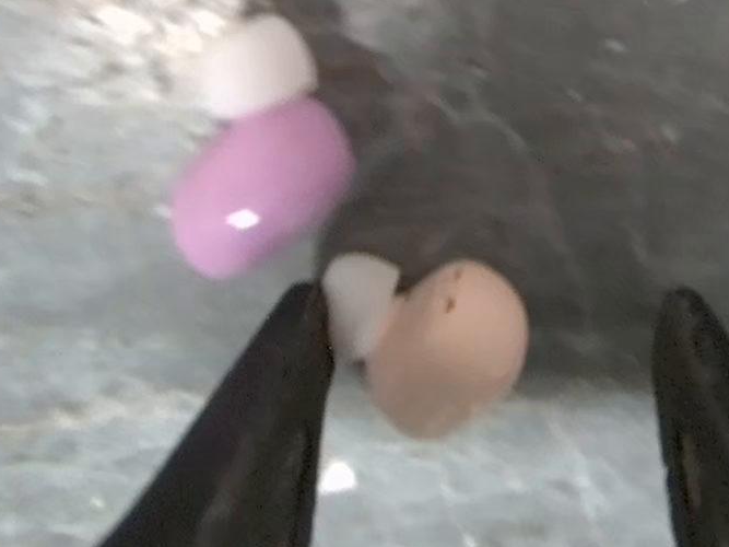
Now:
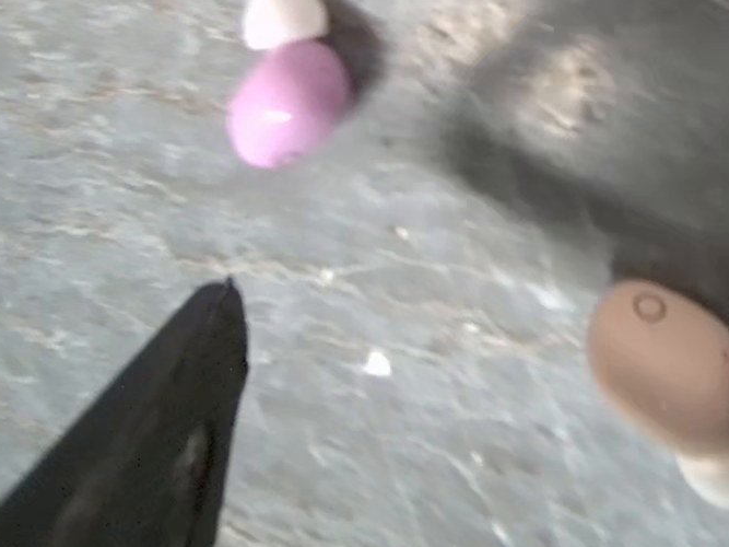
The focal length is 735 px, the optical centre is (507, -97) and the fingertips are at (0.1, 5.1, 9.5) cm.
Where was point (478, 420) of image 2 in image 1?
[476, 500]
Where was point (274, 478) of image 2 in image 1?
out of view
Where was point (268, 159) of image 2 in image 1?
[226, 263]
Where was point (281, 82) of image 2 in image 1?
[258, 160]
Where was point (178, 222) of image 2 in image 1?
out of view
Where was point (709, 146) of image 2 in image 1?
out of view
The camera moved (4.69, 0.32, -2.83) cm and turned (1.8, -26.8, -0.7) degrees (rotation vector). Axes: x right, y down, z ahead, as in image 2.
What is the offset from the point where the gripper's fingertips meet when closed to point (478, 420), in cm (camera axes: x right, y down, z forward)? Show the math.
Match in image 1: (476, 500)
Lens distortion: small
Corrected for the turn = (476, 500) rotated by (-1.8, 26.8, 0.7) degrees = (836, 602)
Shift in x = 836 - 478 = 358 px
Pixels from centre = 836 - 507 = 329 px
Depth = (focal length * move right - pixels from centre * move ahead) / shift = (735 * 4.69 - 329 * (-2.83)) / 358 = (3447.15 - (-931.07)) / 358 = 4378.22 / 358 = 12.2 cm
Right of the camera ~ -0.5 cm
Down from the camera ~ 8.0 cm
From the fingertips = (right, down, depth) - fingertips = (-0.5, 8.0, 12.2) - (0.1, 5.1, 9.5) = (-0.6, 2.9, 2.7) cm
If I closed now, would that point be between the fingertips? no
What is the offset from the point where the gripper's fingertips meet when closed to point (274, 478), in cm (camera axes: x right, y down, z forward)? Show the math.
Match in image 1: out of view, so can't triangulate
Depth by eye ~ 15.1 cm
Right of the camera ~ -4.8 cm
Down from the camera ~ 11.0 cm
From the fingertips = (right, down, depth) - fingertips = (-4.8, 11.0, 15.1) - (0.1, 5.1, 9.5) = (-4.9, 5.9, 5.6) cm
If I closed now, would that point be between the fingertips? no
